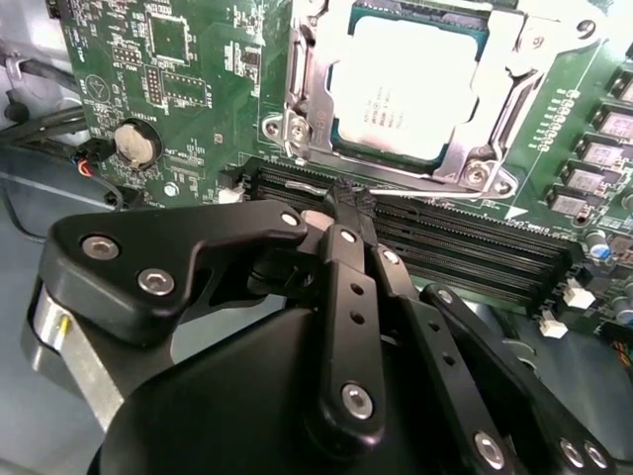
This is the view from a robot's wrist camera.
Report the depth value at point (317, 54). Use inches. Point (317, 54) sits about 5.3 in away.
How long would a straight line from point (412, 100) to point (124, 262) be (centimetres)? Approximately 10.4 cm.
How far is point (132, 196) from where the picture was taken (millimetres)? It's 206 mm away.
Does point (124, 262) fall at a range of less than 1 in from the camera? no
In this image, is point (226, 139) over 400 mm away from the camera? no
